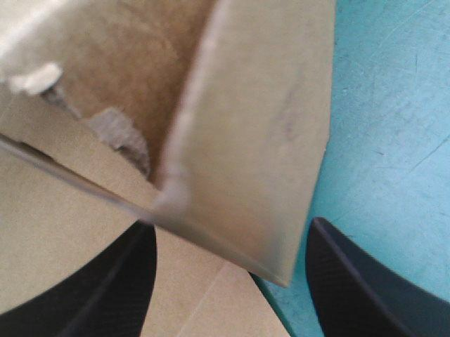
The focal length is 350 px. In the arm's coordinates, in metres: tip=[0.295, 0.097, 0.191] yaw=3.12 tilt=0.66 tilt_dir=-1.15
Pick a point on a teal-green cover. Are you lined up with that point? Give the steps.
Teal-green cover: at (394, 105)
Going straight down, the gripper lands at: (279, 238)
Offset right in the image ≈ 0.075 m
Offset up in the image ≈ 0.087 m
Image right, in the arm's axes = (cos(yaw), sin(yaw)) = (cos(3.12), sin(3.12)) = (-1.000, 0.022)
Image up, in the arm's axes = (-sin(yaw), cos(yaw)) = (-0.022, -1.000)
Move = offset right · image right + offset up · image up = 0.075 · (-1.000, 0.022) + 0.087 · (-0.022, -1.000) = (-0.077, -0.085) m
Goal = tip + move = (0.295, 0.097) + (-0.077, -0.085) = (0.218, 0.012) m
Distance to move = √((-0.077)² + (-0.085)²) = 0.115 m
Lined up (within 0.02 m)? 0.115 ≥ 0.02, so no
